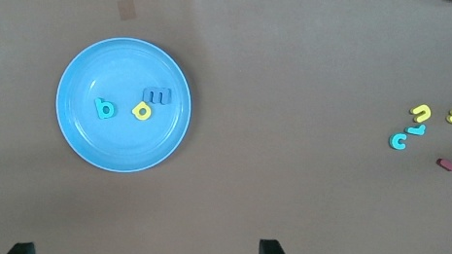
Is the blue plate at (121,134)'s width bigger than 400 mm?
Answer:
no
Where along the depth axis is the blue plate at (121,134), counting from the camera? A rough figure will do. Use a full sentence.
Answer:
The blue plate at (121,134) has a depth from the camera of 575 mm.
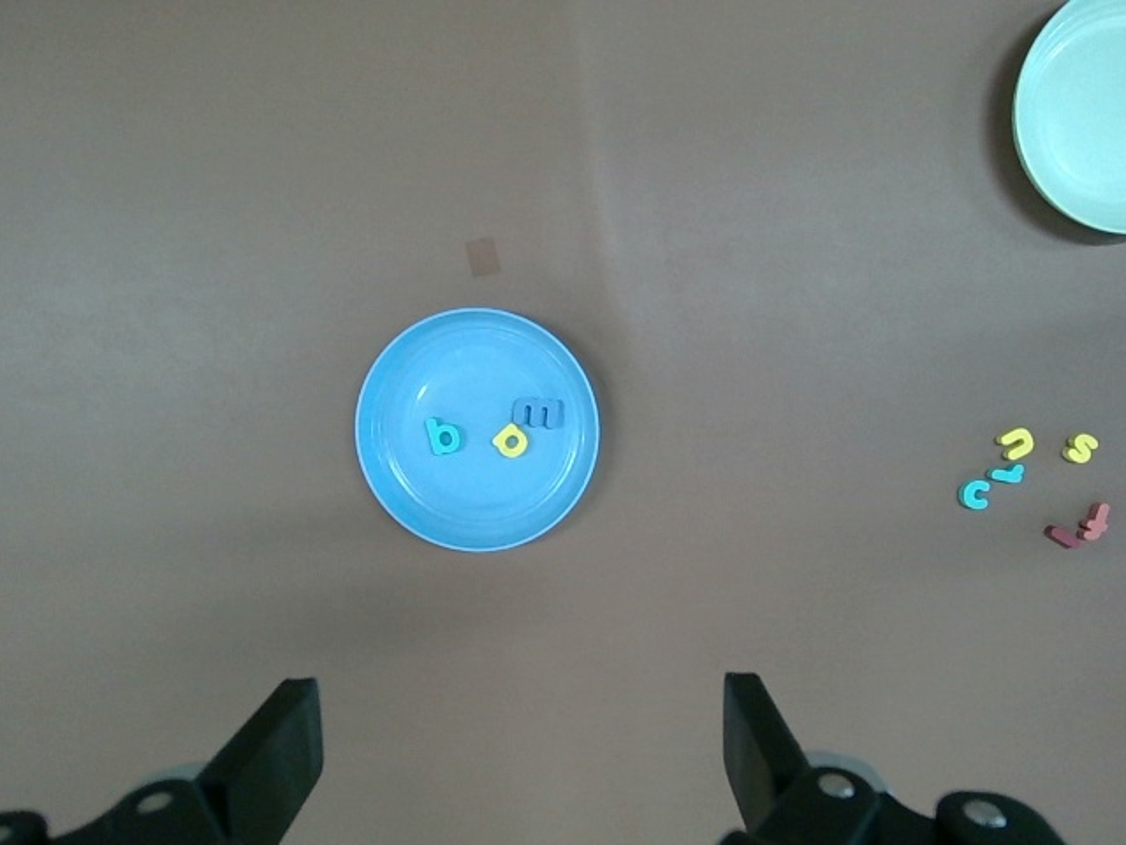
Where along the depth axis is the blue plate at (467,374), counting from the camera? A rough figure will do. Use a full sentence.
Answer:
The blue plate at (467,374) has a depth from the camera of 567 mm.
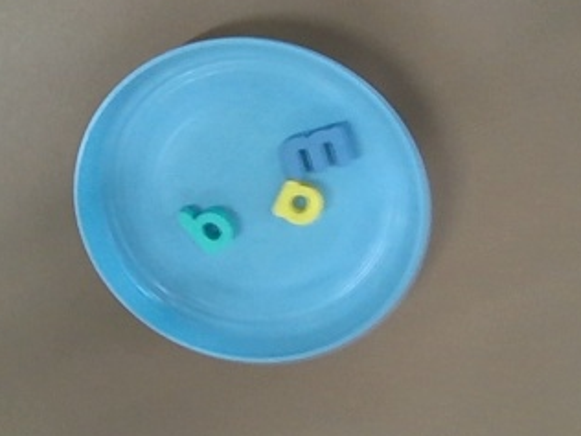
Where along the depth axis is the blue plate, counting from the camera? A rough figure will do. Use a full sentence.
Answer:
The blue plate has a depth from the camera of 411 mm.
